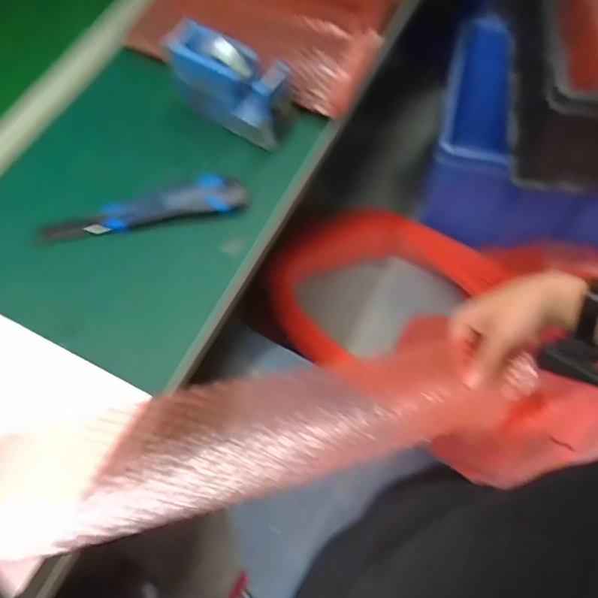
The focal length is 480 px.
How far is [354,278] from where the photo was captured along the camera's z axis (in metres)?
1.240

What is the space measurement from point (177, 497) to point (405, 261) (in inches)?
36.83

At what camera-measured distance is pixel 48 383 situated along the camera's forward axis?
0.425 metres

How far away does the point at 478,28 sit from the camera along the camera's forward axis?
1.088m

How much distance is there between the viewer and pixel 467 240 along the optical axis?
134.7 cm

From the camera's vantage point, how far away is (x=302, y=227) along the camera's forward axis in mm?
1159

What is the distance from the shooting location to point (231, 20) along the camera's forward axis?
59.2 cm

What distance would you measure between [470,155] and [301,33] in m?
0.552

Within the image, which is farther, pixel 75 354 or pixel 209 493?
pixel 75 354

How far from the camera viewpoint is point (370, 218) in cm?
114.3

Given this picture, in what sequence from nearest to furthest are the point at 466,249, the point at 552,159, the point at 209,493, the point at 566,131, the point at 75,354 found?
the point at 209,493
the point at 75,354
the point at 566,131
the point at 552,159
the point at 466,249

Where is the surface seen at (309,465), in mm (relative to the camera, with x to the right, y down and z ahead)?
(8, 138, 398)

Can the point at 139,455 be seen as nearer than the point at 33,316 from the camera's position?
Yes

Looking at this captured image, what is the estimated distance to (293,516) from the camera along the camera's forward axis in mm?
483

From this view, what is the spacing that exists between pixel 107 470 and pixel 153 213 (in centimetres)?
25.1

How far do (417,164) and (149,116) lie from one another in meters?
0.922

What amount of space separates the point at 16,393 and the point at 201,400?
0.172 m

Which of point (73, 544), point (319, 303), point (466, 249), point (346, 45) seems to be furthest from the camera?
point (319, 303)

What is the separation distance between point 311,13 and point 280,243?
68.0 cm

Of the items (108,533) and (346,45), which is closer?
(108,533)

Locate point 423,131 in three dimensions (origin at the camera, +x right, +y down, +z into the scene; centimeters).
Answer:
(31.5, -42.6, 122.3)

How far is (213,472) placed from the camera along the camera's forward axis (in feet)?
1.238

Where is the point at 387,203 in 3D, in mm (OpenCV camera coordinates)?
(282, -304, 1541)
